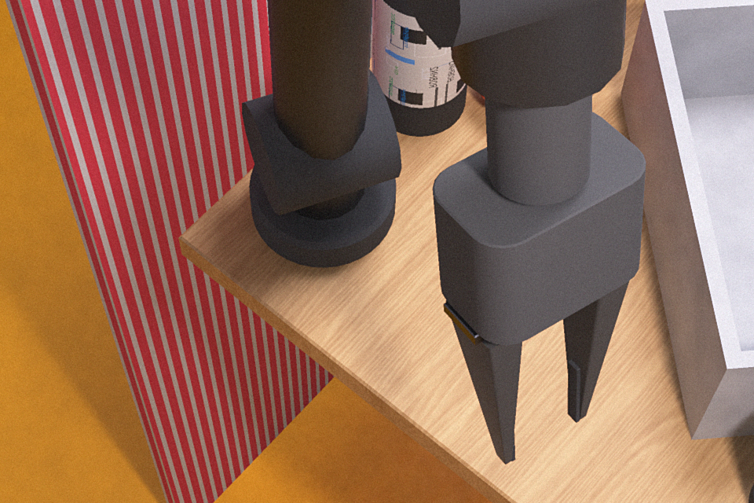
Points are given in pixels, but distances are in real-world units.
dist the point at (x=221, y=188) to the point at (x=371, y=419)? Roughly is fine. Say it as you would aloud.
Sixty-eight centimetres.

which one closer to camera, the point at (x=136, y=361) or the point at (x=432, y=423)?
The point at (x=432, y=423).

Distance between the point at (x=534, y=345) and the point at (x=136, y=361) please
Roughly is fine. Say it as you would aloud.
Fifty-three centimetres.

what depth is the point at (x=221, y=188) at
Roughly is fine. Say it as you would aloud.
One hundred forty-two centimetres.

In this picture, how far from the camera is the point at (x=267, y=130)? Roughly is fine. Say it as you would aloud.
One hundred four centimetres.

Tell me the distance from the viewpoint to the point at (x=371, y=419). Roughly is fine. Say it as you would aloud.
Two hundred two centimetres.

